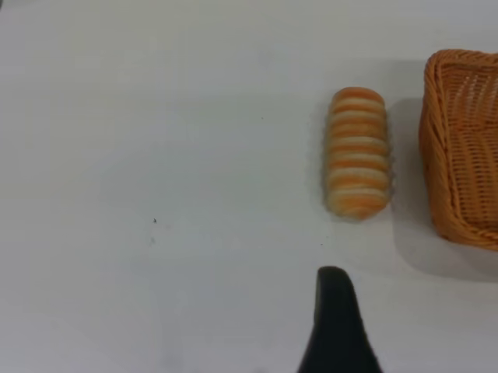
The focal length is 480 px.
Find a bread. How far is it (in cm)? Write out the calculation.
Position in the image: (357, 151)
Endpoints: (323, 153), (390, 153)
Span in the image = 390 - 323 = 67 px
Physical span ≈ 6.7 cm
Depth = focal length × physical span / span in the image = 480 × 6.7 / 67 = 48.0 cm
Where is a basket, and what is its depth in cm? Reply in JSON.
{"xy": [463, 148], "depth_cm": 49.5}
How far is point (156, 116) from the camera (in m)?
0.514
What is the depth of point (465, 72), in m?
0.478
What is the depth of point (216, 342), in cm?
42.2
